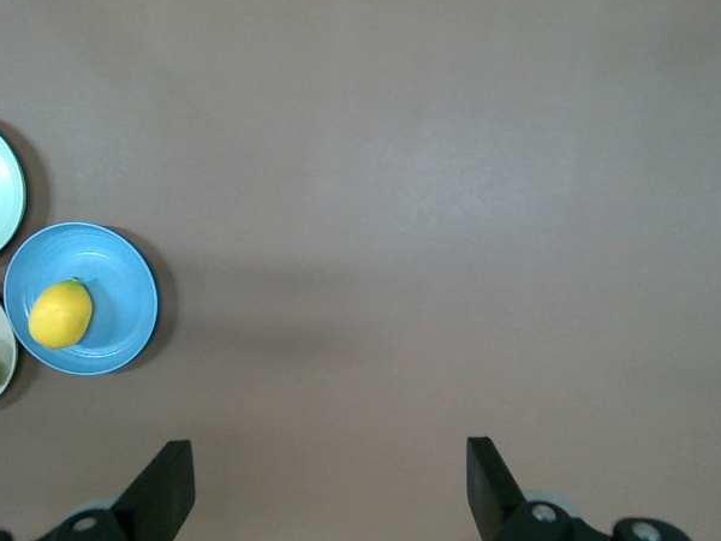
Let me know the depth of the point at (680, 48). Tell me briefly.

Estimated at 21.8 in.

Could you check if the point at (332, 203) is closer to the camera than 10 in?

no

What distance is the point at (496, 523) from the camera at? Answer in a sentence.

I'd say 4.5 in.

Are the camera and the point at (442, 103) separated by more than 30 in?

no

